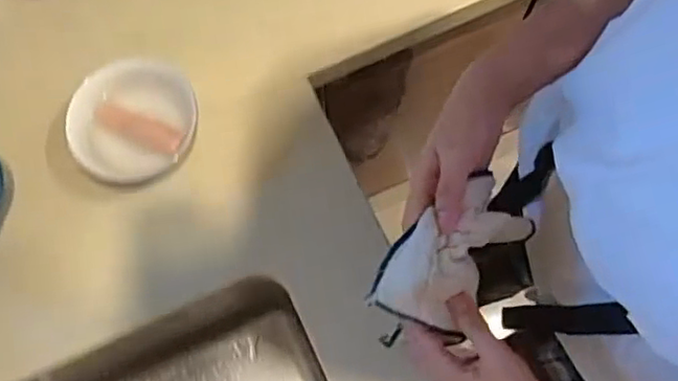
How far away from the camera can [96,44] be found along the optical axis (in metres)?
0.747

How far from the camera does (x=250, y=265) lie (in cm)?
63.6

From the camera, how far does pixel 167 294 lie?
622 mm

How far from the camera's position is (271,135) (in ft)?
2.235

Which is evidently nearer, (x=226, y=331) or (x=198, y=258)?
(x=198, y=258)

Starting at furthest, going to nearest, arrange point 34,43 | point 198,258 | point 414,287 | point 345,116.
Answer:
point 345,116 > point 34,43 > point 198,258 > point 414,287

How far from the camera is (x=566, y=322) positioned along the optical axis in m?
0.526

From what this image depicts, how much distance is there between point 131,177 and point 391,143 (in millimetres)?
948

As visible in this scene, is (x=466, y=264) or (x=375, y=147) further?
(x=375, y=147)

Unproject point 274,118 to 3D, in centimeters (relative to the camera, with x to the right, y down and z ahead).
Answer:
(-6.8, -7.6, 68.4)

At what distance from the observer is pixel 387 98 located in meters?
1.476

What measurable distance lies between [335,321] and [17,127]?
16.31 inches

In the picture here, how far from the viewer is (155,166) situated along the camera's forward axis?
62.2 centimetres

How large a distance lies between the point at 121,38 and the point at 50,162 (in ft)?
0.591

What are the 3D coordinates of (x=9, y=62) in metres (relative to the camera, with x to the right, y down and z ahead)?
(-0.367, -0.143, 0.717)

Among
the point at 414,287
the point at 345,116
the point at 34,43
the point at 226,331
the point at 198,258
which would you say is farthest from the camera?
the point at 345,116

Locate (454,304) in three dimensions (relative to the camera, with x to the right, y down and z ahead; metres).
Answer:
(0.082, 0.081, 0.457)

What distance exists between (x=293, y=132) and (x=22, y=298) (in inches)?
12.41

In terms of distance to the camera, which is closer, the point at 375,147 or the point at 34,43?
the point at 34,43

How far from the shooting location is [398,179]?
1.486 meters

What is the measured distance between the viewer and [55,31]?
0.732 metres

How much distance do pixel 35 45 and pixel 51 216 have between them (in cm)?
20.9

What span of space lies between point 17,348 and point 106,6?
388 millimetres
